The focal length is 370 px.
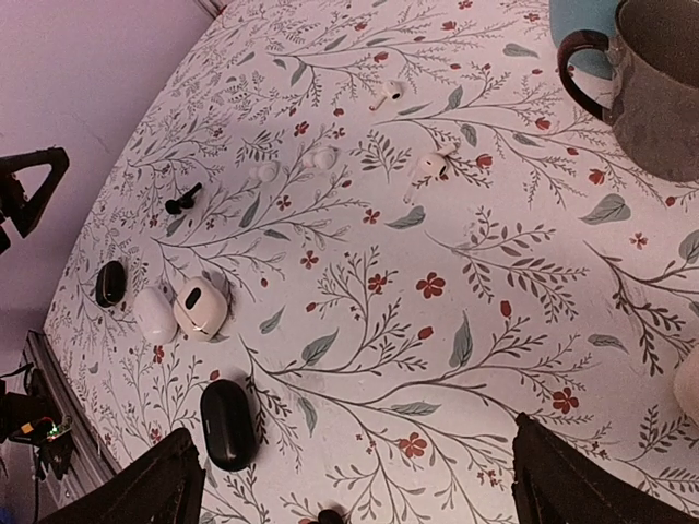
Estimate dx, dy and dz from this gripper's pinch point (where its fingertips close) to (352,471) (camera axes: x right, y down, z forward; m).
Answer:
(-0.001, 0.075, 0.108)

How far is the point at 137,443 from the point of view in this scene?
0.285m

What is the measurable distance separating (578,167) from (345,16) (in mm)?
325

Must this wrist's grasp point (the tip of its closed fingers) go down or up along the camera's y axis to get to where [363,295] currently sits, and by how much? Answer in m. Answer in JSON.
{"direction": "up", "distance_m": 0.029}

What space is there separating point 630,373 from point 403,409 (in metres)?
0.131

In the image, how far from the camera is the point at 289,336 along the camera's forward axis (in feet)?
0.834

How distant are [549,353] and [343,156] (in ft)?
0.687

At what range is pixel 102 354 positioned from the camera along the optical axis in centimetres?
35.6

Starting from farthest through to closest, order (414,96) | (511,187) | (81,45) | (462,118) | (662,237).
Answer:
(81,45), (414,96), (462,118), (511,187), (662,237)

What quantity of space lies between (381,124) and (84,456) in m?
0.480

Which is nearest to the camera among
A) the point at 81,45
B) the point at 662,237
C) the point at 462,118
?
the point at 662,237

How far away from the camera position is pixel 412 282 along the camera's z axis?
23.0 cm

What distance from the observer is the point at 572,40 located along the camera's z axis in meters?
0.152

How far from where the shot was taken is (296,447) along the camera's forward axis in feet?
0.726

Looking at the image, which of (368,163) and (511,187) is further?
(368,163)

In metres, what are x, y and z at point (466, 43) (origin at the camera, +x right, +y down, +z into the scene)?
(0.103, -0.193, 0.283)

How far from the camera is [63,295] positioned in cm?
45.9

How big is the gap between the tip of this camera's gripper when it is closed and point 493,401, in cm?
12.0

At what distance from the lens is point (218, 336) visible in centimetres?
28.3

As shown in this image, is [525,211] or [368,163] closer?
[525,211]

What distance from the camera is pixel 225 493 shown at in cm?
22.9

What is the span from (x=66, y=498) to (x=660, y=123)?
26.37 inches

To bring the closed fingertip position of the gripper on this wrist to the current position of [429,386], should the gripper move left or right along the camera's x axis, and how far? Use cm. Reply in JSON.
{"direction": "right", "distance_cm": 4.4}

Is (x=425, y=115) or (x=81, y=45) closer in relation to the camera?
(x=425, y=115)

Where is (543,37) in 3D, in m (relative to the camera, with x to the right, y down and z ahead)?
(0.164, -0.190, 0.250)

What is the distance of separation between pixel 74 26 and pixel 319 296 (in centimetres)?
64.2

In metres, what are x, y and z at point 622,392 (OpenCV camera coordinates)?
(0.143, 0.070, 0.152)
